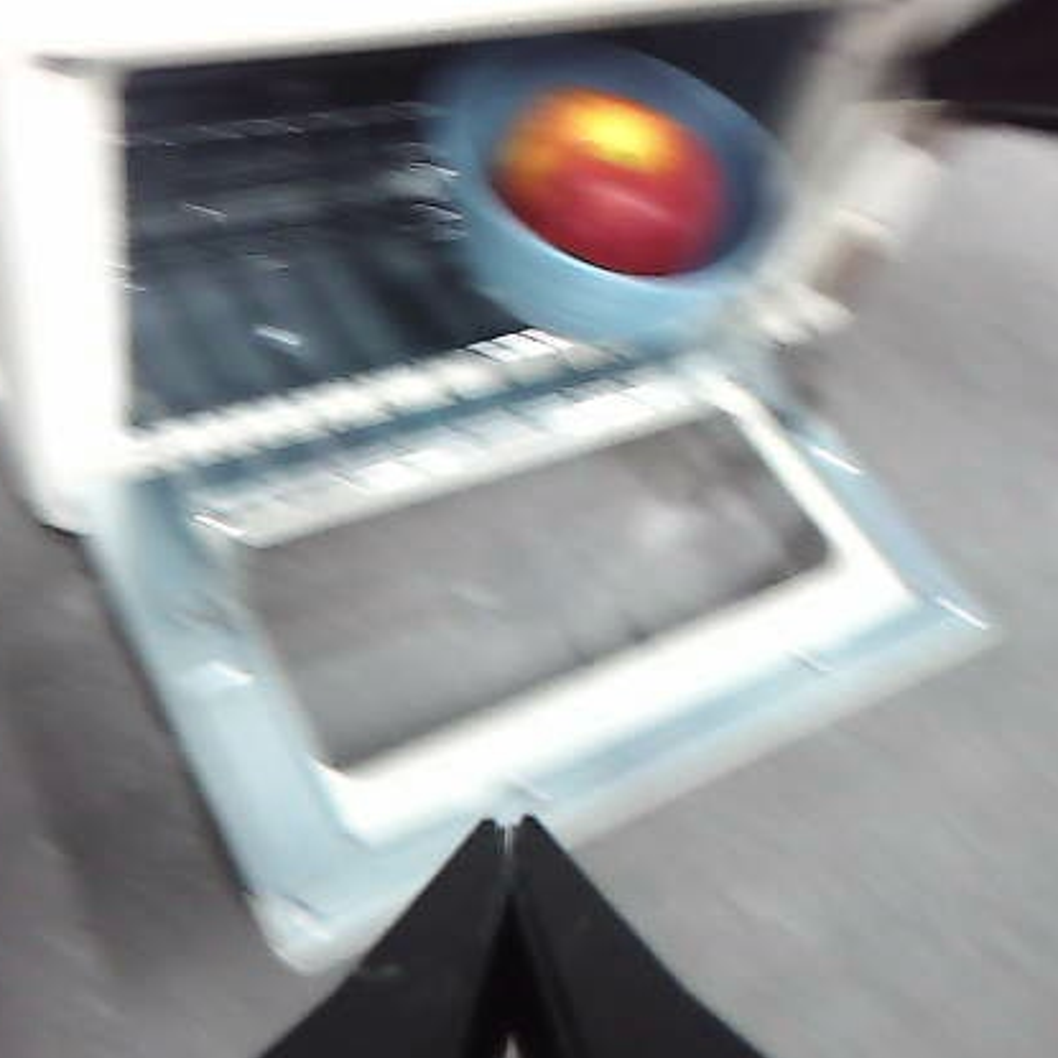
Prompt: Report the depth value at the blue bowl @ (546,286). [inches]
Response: 16.3

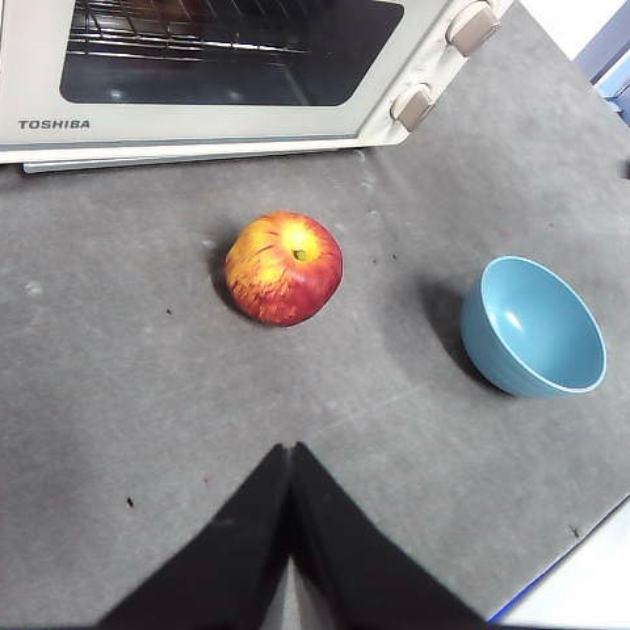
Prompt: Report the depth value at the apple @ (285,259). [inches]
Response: 14.6

